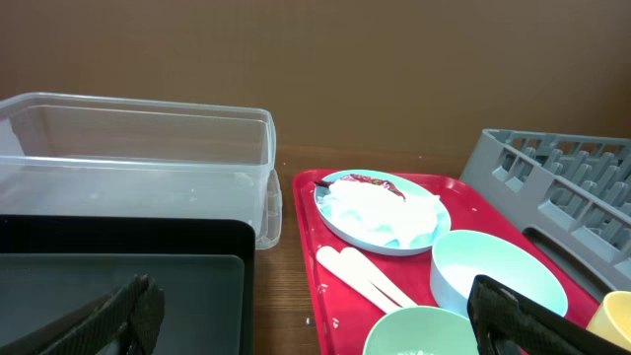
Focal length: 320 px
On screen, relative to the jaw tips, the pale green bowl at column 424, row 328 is lower.
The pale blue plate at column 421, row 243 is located 33 cm from the end effector's fingertips.
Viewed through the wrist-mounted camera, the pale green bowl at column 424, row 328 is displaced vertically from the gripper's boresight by 15 cm down.
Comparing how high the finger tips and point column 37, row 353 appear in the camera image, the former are higher.
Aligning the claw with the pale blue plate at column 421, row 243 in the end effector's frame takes 13 cm to the right and 17 cm down.
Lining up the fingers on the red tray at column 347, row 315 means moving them 3 cm to the right and 17 cm down.
